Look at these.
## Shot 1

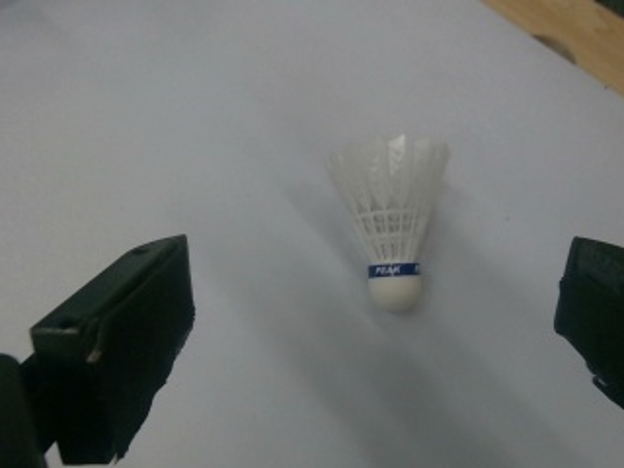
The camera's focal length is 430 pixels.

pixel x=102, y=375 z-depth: 63 millimeters
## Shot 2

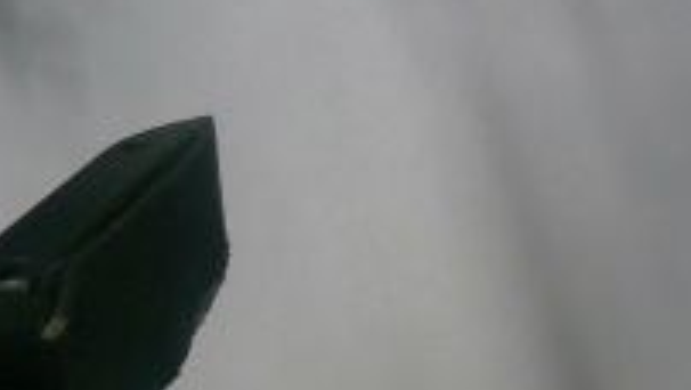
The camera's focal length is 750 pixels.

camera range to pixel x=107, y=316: 72 millimeters
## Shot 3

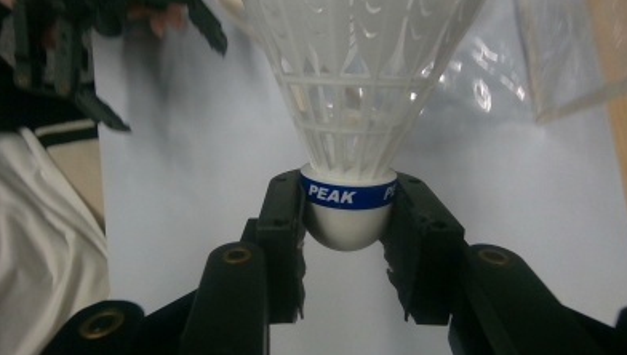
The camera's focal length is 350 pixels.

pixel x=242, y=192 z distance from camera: 325 millimeters
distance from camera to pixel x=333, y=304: 320 millimeters
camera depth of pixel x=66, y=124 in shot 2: 271 millimeters
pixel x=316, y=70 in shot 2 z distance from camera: 262 millimeters
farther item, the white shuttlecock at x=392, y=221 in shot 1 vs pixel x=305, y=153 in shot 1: pixel x=305, y=153 in shot 1
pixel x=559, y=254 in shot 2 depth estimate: 244 millimeters
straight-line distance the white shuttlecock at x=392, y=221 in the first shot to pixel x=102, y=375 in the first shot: 154 millimeters
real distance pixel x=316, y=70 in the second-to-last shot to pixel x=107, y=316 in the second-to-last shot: 197 millimeters
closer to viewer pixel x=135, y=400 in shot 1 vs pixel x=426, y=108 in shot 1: pixel x=135, y=400 in shot 1
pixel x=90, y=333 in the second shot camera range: 70 millimeters
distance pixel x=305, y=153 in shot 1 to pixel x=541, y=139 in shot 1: 149 millimeters
